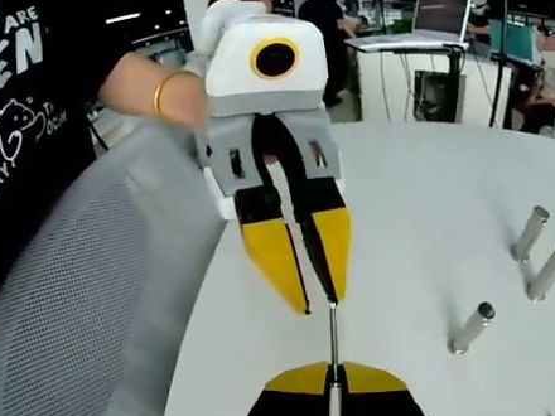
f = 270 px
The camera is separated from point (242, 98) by 0.155 m.
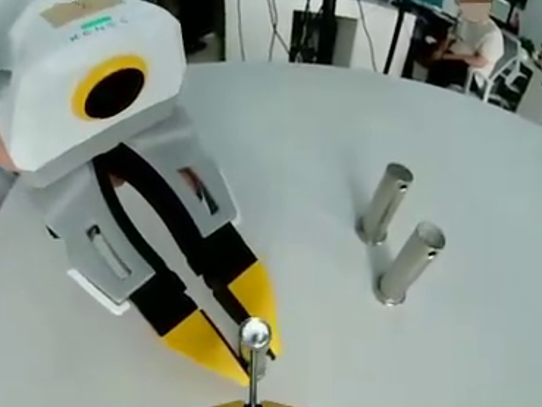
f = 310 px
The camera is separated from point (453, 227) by 0.262 m.
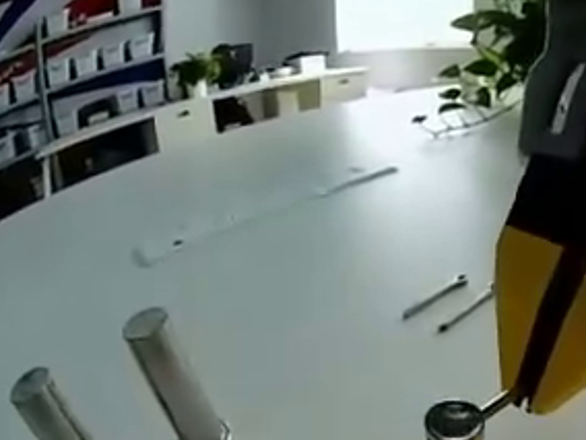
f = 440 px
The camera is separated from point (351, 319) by 0.240 m.
